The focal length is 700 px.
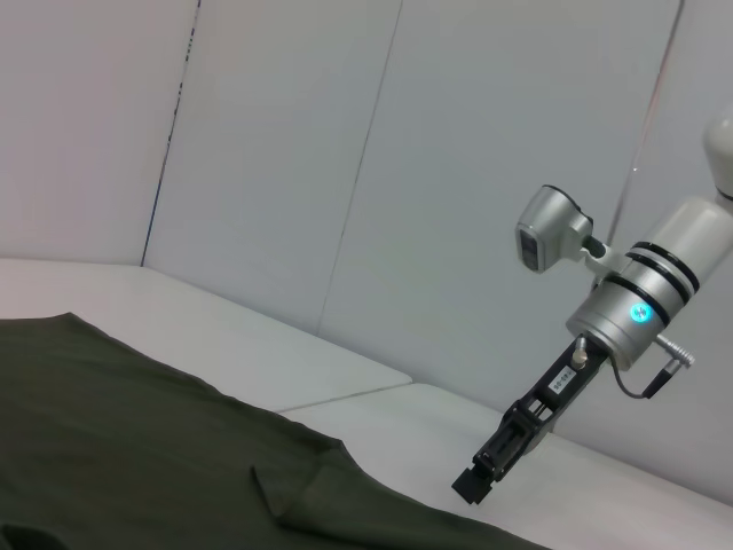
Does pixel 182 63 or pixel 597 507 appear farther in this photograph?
pixel 182 63

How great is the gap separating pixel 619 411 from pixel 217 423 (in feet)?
1.672

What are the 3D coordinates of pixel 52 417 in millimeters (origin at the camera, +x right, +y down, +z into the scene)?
(-238, 108, 547)

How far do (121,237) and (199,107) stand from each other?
0.846 feet

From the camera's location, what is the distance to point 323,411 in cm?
74.7

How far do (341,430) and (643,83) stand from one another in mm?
546

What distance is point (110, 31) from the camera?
3.486 ft

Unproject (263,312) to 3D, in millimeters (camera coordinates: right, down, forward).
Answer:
(-153, 53, 1128)

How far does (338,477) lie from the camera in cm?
56.3

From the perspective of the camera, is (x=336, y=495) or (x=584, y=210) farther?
(x=584, y=210)

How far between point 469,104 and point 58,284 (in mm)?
611

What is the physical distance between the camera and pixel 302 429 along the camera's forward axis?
0.634 meters

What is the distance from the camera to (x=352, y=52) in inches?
41.13

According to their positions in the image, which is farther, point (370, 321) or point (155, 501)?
point (370, 321)

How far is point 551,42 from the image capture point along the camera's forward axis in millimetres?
899

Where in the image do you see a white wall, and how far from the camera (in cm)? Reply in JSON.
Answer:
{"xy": [458, 173], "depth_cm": 96.3}

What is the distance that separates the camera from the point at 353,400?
817 millimetres

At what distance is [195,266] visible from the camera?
3.917 ft
